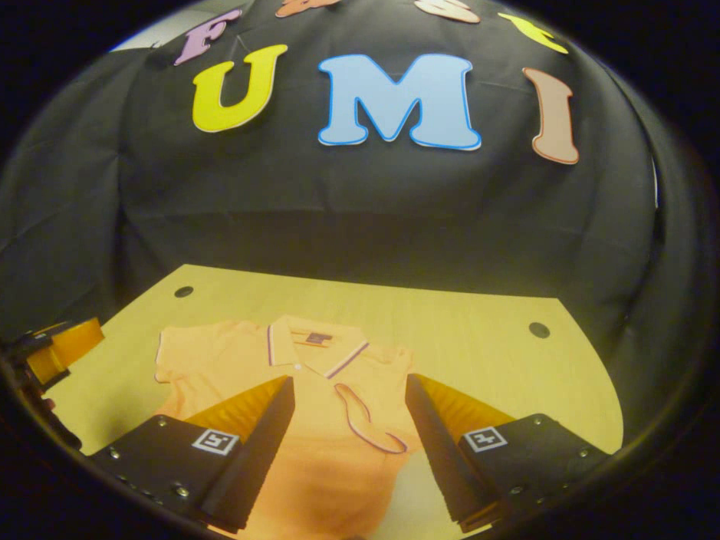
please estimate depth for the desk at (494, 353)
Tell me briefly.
Looking through the camera, the desk at (494, 353) is about 355mm away.
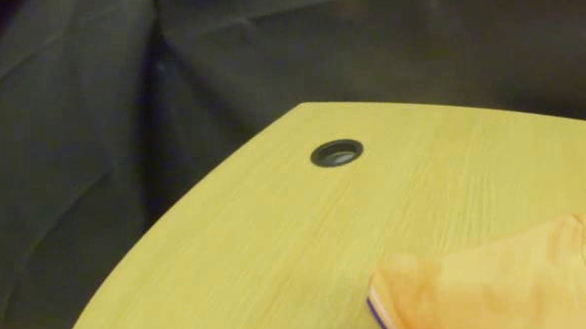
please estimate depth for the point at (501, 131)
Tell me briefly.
Looking through the camera, the point at (501, 131) is about 276mm away.
